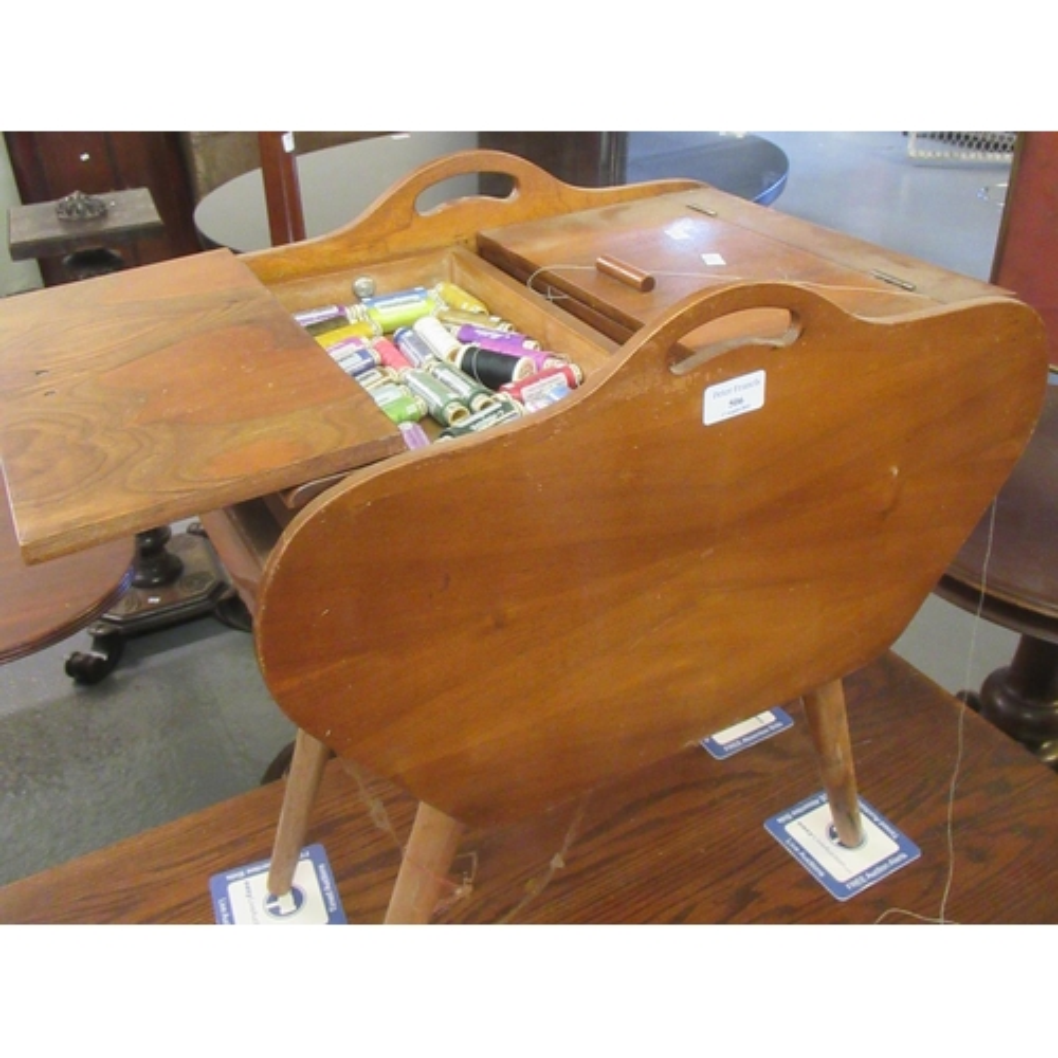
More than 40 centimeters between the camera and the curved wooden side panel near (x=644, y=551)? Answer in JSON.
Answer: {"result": true}
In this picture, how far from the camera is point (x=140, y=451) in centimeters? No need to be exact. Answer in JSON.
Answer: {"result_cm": 83}
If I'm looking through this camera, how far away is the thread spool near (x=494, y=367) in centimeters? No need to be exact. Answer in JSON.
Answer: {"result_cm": 102}
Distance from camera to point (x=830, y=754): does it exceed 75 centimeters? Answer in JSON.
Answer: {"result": true}
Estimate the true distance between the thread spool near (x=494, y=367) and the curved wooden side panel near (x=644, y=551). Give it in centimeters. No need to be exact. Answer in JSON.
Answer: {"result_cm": 21}
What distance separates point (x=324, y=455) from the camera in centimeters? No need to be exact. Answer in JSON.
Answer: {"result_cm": 83}
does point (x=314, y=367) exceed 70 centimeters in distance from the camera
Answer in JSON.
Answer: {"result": true}
